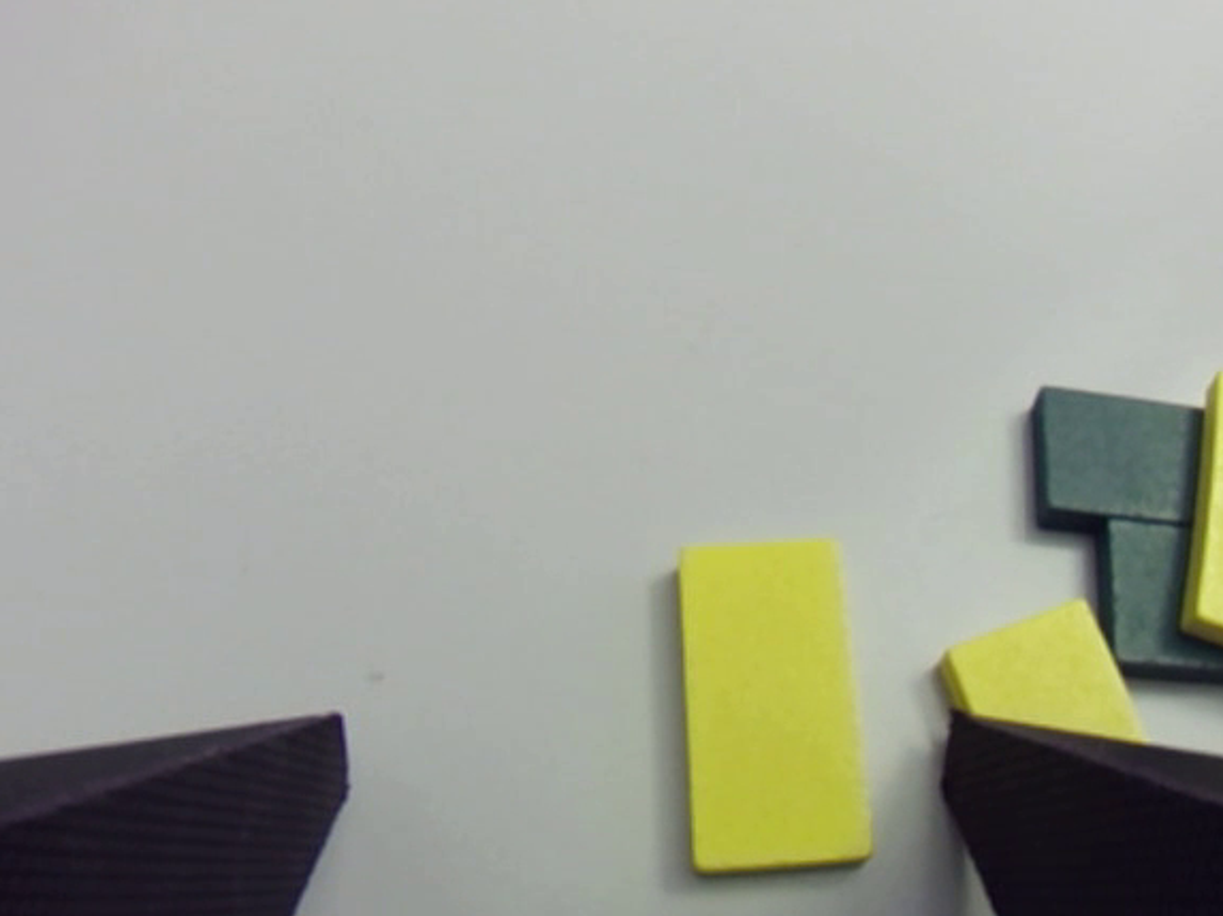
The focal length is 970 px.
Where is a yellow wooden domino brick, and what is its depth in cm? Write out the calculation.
Position in the image: (780, 797)
Endpoints: (686, 710), (854, 700)
Size in the image = sqrt((854 - 686)^2 + (710 - 700)^2) = 168 px
True size ≈ 2.1 cm
Depth = focal length * true size / size in the image = 970 * 2.1 / 168 = 12.1 cm
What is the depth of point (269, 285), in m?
0.163
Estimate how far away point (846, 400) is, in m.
0.141
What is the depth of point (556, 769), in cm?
11.9
